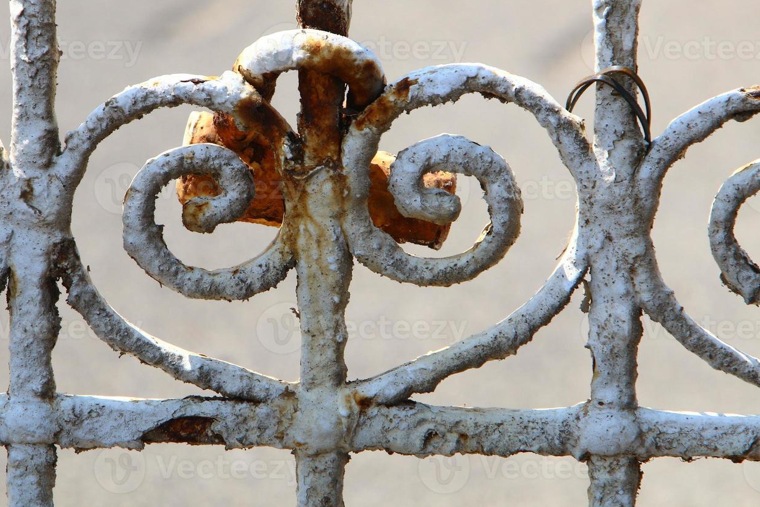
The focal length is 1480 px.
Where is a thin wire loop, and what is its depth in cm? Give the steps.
Position in the image: (619, 90)
Edges: (581, 79), (651, 109)
Span in the image = √((651 − 581)² + (109 − 79)²) = 76 px
Actual span ≈ 2.5 cm
Distance from the camera = focal length × actual span / span in the image = 1480 × 2.5 / 76 = 48.7 cm
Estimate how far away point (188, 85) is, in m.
0.48
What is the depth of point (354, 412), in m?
0.50
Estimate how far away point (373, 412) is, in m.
0.50
